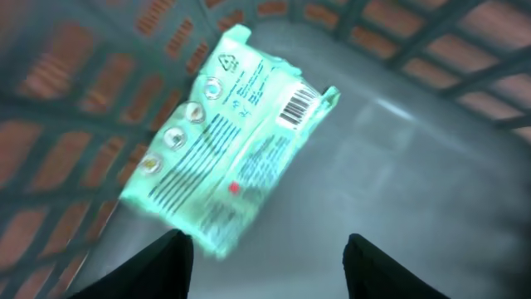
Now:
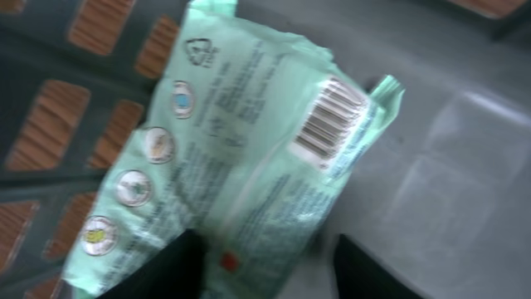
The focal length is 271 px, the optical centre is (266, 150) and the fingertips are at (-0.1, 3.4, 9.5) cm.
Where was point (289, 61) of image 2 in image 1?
[277, 70]
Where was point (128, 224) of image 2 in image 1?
[169, 159]
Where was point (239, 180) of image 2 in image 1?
[245, 136]
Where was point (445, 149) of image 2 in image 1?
[363, 131]
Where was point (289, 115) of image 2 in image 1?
[276, 101]
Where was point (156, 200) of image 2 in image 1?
[188, 145]
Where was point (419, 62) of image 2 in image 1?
[350, 79]
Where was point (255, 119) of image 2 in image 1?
[257, 102]
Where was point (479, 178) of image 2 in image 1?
[382, 149]
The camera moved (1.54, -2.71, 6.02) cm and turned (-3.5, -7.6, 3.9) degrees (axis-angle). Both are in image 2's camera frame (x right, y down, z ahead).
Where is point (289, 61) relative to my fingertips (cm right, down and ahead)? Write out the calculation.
Match in image 1: (277, 70)
Lens distortion: small
Without the rotation = (277, 70) rotated by (3.5, 7.6, -3.9) degrees = (308, 49)
Disparity in x = 308 − 289 = 19 px
Pixels from centre = 308 − 266 = 42 px
Depth = (focal length × move right − pixels from centre × move ahead) ÷ disparity = (271 × 1.54 − 42 × 6.02) ÷ 19 = (417.34 − 252.84) ÷ 19 = 164.5 ÷ 19 = 8.7 cm
Right of the camera = (x − centre x) × depth ÷ focal length = (289 − 266) × 8.7 ÷ 271 = 0.7 cm
Down from the camera = (y − centre y) × depth ÷ focal length = (61 − 150) × 8.7 ÷ 271 = -2.9 cm
Offset = (right, down, depth) − fingertips = (0.7, -2.9, 8.7) − (-0.1, 3.4, 9.5) = (0.8, -6.3, -0.8) cm
Is that point where the fingertips would close? no
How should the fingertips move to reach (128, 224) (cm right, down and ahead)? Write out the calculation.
Match in image 1: (169, 159)
Lens distortion: small
Without the rotation = (169, 159) rotated by (3.5, 7.6, -3.9) degrees = (208, 148)
Disparity in x = 208 − 128 = 80 px
Pixels from centre = 208 − 266 = -58 px
Depth = (focal length × move right − pixels from centre × move ahead) ÷ disparity = (271 × 1.54 − (-58) × 6.02) ÷ 80 = (417.34 − (-349.16)) ÷ 80 = 766.5 ÷ 80 = 9.6 cm
Right of the camera ≈ -5.0 cm
Down from the camera ≈ 2.7 cm
Offset = (right, down, depth) − fingertips = (-5.0, 2.7, 9.6) − (-0.1, 3.4, 9.5) = (-4.9, -0.7, 0.1) cm
Is that point where the fingertips would close? maybe
